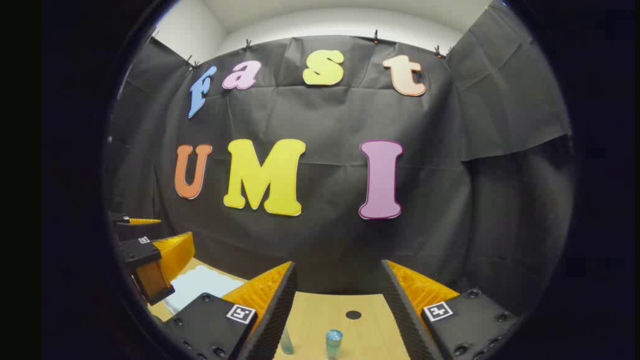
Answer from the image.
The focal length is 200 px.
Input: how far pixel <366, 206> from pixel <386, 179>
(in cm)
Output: 14.3
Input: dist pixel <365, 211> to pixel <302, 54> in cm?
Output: 97.6
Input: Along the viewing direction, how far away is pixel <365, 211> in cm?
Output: 73.8
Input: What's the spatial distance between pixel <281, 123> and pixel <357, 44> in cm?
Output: 69.8
